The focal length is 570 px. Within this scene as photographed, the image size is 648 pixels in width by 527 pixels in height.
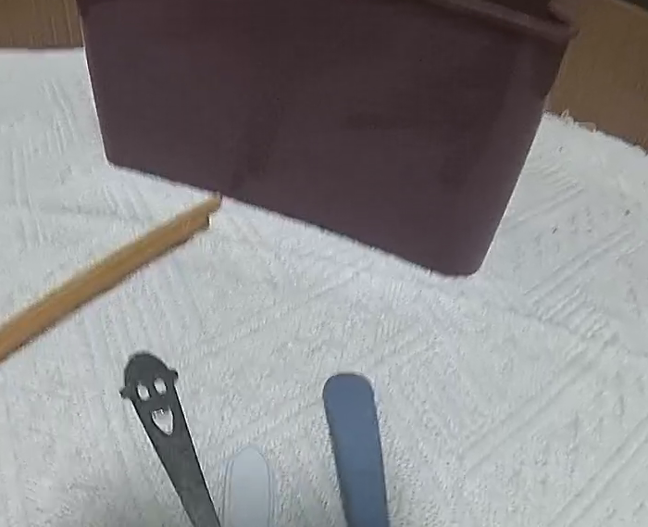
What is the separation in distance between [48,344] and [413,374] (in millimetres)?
120

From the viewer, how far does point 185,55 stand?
0.198 meters

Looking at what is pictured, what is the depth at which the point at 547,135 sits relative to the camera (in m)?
0.327

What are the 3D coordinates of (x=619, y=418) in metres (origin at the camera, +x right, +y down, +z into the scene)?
(0.106, 0.048, 0.178)

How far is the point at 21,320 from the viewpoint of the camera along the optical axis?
0.174 m

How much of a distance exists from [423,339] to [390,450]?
4.6cm

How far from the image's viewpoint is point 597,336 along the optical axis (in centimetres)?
20.6

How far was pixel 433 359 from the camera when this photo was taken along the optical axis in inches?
7.30

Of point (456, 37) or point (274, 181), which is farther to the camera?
point (274, 181)

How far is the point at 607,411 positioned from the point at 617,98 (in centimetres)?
24.7

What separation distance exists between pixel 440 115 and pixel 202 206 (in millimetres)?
100

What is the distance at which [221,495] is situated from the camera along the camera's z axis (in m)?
0.141

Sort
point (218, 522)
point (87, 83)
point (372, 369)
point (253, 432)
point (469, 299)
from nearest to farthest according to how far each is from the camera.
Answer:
point (218, 522), point (253, 432), point (372, 369), point (469, 299), point (87, 83)

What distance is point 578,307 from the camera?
0.216m

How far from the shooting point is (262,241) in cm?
21.8

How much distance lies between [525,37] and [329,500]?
14.4 centimetres

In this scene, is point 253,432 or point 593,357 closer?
point 253,432

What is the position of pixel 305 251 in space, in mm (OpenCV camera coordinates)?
(-7, -5, 216)

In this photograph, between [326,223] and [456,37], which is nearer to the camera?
[456,37]

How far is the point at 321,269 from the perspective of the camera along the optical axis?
0.210 m

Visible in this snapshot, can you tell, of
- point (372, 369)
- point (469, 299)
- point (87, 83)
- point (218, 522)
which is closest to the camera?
point (218, 522)

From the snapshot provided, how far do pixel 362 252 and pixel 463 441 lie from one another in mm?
84

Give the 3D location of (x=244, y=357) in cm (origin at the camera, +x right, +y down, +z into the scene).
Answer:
(-2.5, 3.0, 17.7)
